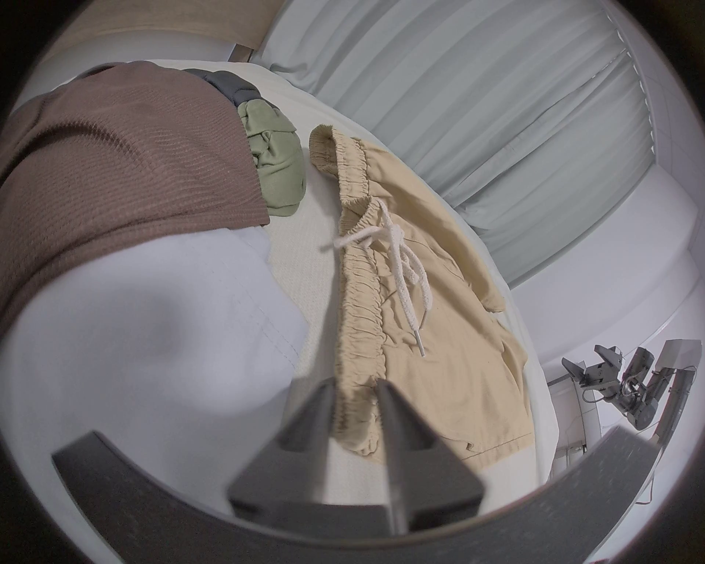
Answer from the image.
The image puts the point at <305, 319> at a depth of 101 mm.
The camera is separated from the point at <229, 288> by 64 mm.
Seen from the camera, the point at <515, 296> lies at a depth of 1623 mm.
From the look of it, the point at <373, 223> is 140 mm from the camera.
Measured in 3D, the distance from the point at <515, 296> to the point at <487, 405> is 2154 mm.
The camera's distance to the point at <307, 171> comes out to 198 mm.
